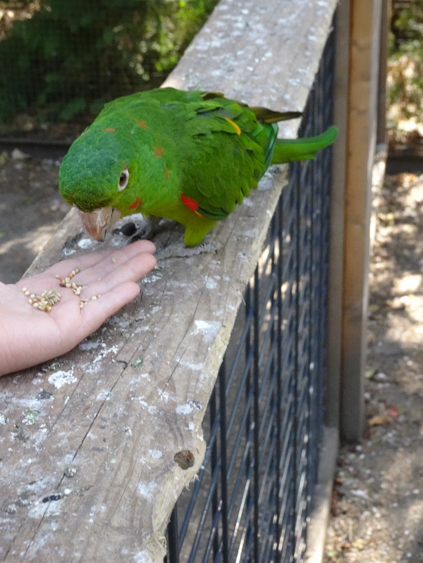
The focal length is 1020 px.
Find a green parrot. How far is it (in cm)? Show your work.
Position in the image: (176, 160)
Endpoints: (61, 180), (336, 131)
Size in pixels = √((336 − 61)² + (180 − 131)²) = 279 px
Actual size ≈ 21.0 cm
Distance = focal length × actual size ÷ size in pixels = 1020 × 21.0 ÷ 279 = 76.8 cm
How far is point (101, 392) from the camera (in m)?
0.593
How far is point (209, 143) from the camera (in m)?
0.775
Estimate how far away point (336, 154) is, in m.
1.153
